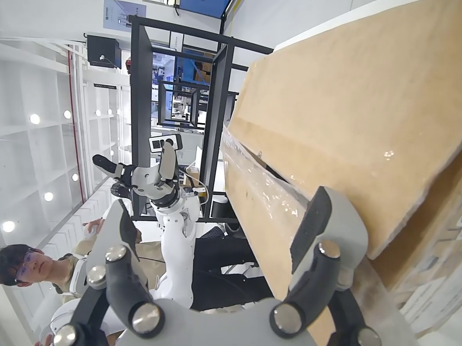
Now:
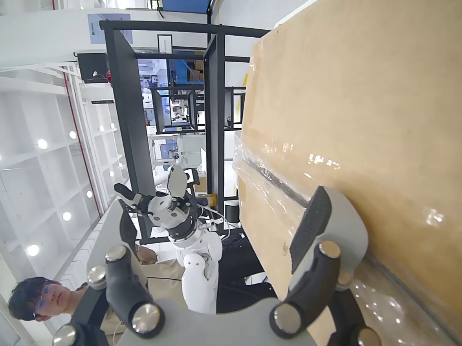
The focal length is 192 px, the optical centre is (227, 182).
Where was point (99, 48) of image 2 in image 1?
[110, 33]
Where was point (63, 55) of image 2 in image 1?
[73, 34]
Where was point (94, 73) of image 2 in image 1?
[101, 57]
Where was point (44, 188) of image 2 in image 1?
[29, 163]
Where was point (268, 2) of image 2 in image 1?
[278, 20]
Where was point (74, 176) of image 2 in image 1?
[62, 156]
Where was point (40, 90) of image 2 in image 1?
[42, 65]
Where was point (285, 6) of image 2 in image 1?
[293, 27]
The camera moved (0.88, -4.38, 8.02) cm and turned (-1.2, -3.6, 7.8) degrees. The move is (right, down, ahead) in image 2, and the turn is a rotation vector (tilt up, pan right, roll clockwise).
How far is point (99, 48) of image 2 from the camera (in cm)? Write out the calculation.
Same point in image 1: (110, 33)
Lens distortion: too large to triangulate
Depth ≈ 280.8 cm
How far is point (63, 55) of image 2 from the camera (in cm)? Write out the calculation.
Same point in image 1: (73, 34)
Lens distortion: too large to triangulate
Depth ≈ 272.8 cm
